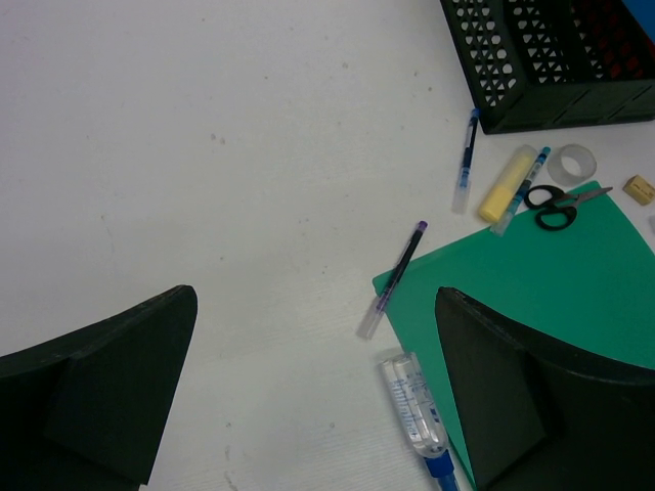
Prompt: Determine the 3D coordinates of the green folder in the camera frame, defined as x right, y down, z forward, and express them in mm.
Response: (271, 36, 433)

Prompt: Give the 3D coordinates of the tape roll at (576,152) relative to the camera origin, in mm, with the axis convention x right, y down, z forward.
Response: (298, -118, 479)

